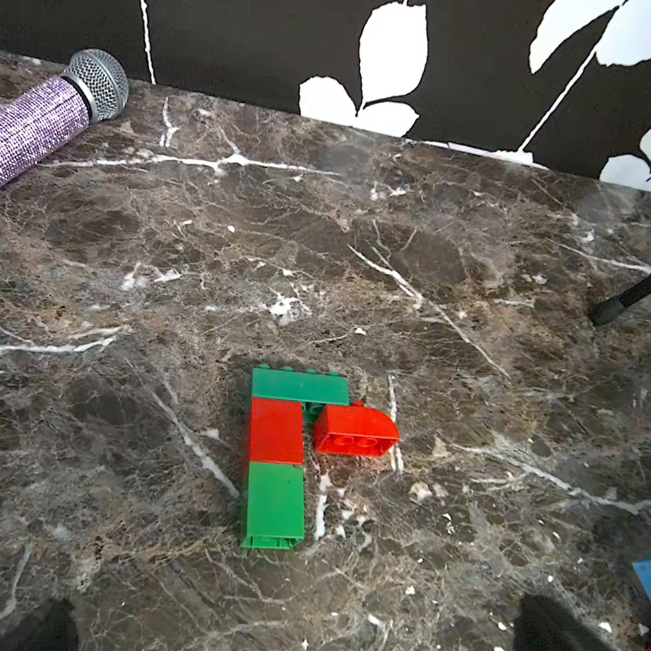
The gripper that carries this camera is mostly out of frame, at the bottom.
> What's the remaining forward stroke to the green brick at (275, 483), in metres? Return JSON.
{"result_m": 0.136}
